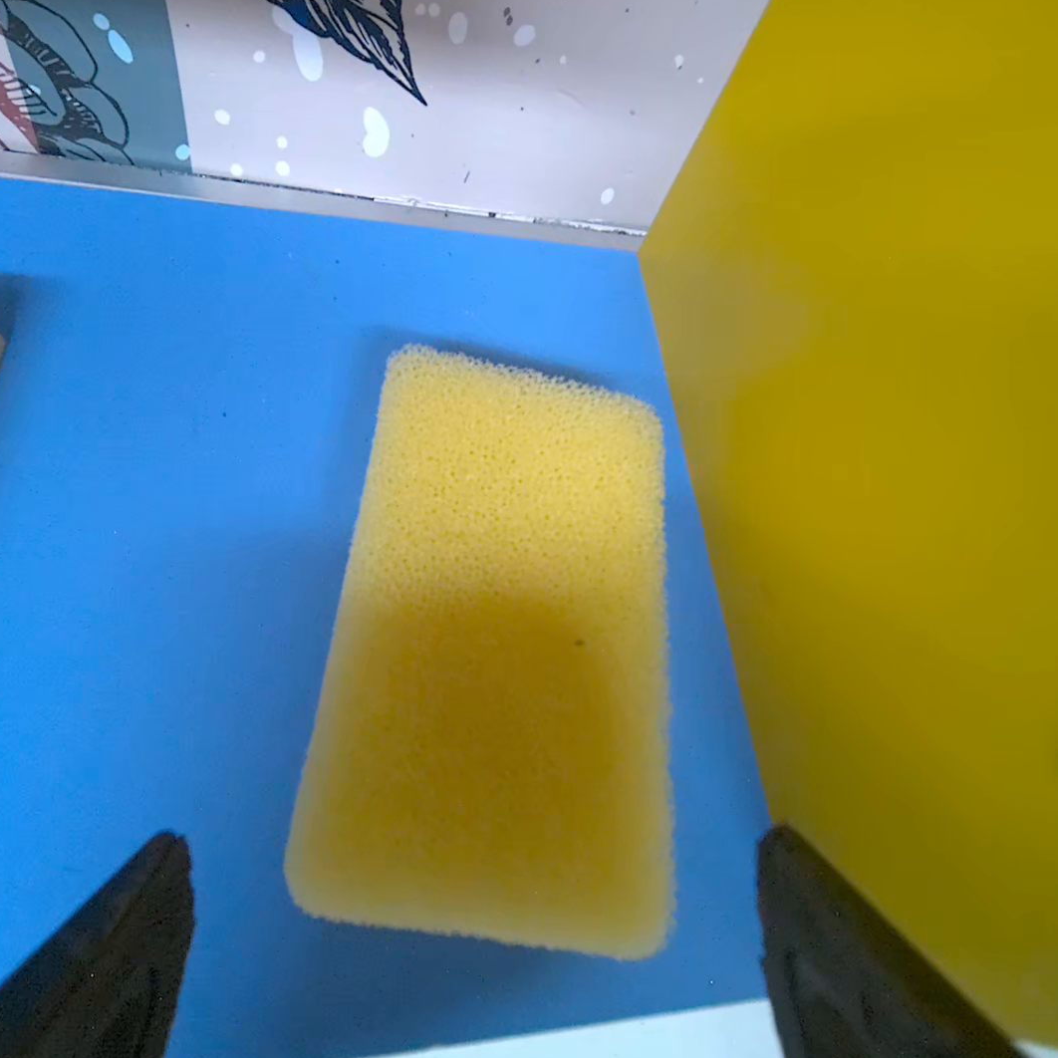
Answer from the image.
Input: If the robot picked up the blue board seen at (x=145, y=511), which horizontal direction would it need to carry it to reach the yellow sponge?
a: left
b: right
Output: b
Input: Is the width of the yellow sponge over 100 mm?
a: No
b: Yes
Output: a
